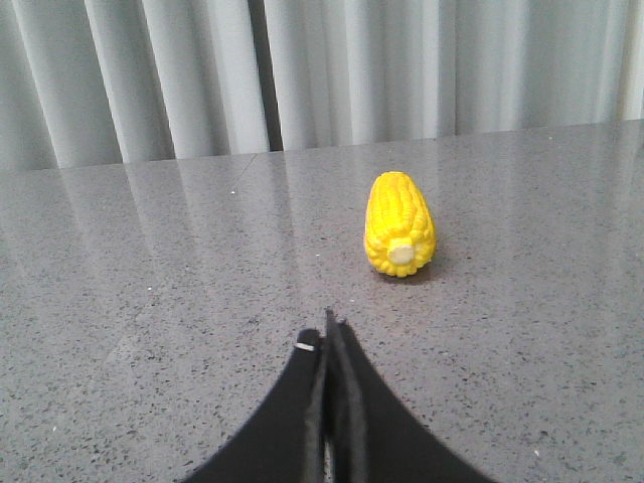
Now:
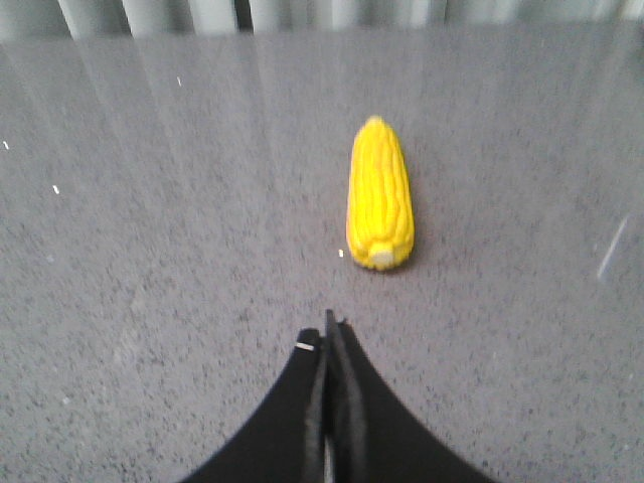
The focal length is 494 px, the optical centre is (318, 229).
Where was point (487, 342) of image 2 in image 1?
[529, 329]
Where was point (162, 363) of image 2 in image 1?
[159, 359]
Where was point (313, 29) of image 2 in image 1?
[335, 147]
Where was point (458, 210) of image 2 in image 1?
[482, 238]
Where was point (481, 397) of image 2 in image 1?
[529, 374]
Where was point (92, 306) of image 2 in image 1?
[95, 320]
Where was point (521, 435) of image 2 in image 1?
[586, 405]
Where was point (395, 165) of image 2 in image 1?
[411, 190]
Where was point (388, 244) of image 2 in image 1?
[407, 238]
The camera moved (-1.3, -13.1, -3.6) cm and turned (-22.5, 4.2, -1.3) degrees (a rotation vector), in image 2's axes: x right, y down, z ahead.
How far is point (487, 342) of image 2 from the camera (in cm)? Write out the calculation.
Match in image 1: (529, 329)
Lens distortion: small
Without the rotation = (529, 329) rotated by (22.5, -4.2, 1.3) degrees = (486, 137)
Shift in y = 137 - 342 = -205 px
Pixels from centre = 137 - 229 = -92 px
Depth = (focal length * move down - pixels from centre * move ahead) / shift = (494 * (-13.1) - (-92) * (-3.6)) / (-205) = (-6471.4 - 331.2) / (-205) = -6802.6 / (-205) = 33.2 cm
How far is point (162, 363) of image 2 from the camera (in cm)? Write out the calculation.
Match in image 1: (159, 359)
Lens distortion: small
Without the rotation = (159, 359) rotated by (22.5, -4.2, 1.3) degrees = (121, 158)
Shift in y = 158 - 363 = -205 px
Pixels from centre = 158 - 229 = -71 px
Depth = (focal length * move down - pixels from centre * move ahead) / shift = (494 * (-13.1) - (-71) * (-3.6)) / (-205) = (-6471.4 - 255.6) / (-205) = -6727 / (-205) = 32.8 cm
